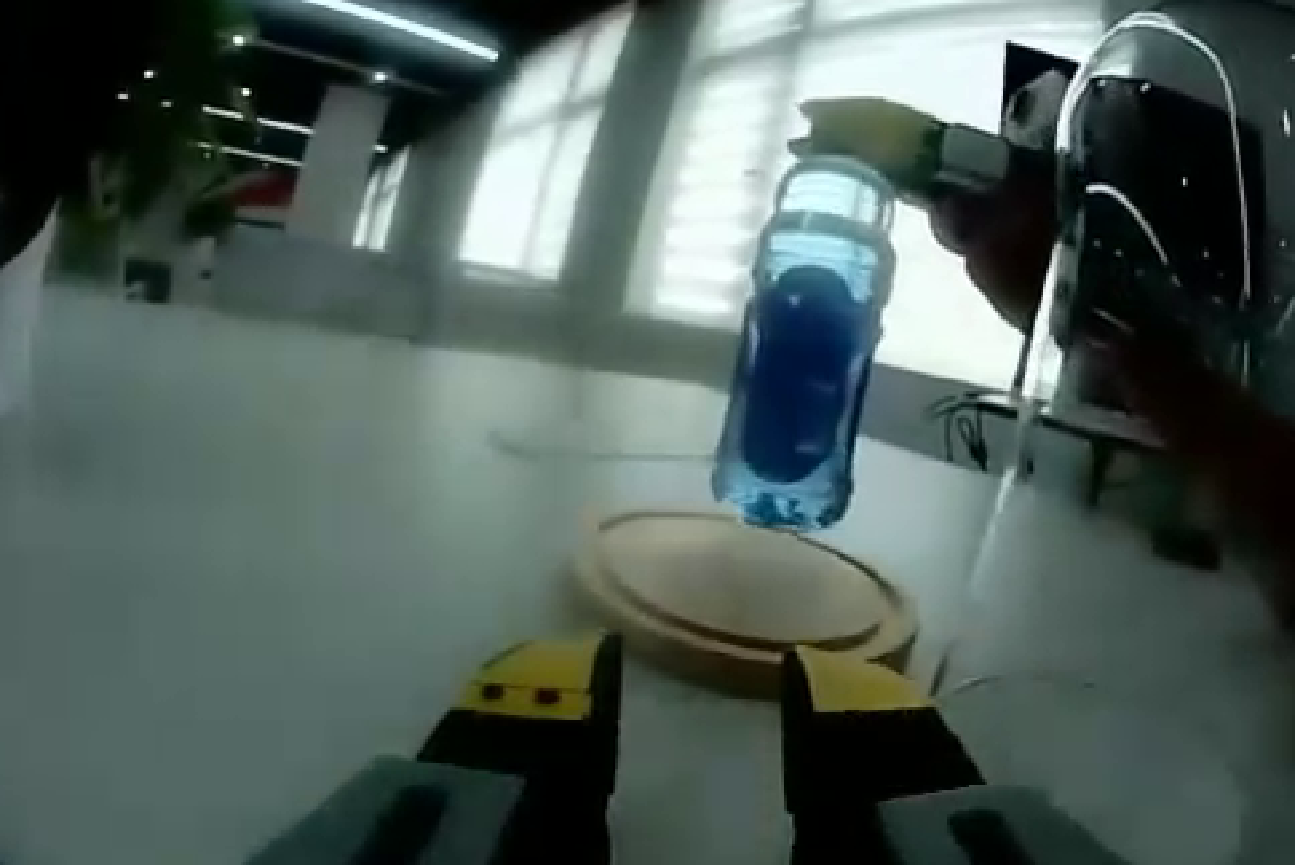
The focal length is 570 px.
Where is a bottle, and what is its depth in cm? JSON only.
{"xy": [828, 258], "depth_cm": 24.6}
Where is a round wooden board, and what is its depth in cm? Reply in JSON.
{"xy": [707, 593], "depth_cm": 23.0}
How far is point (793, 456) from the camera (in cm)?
25.0
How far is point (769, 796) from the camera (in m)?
0.131
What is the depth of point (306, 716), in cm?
10.4
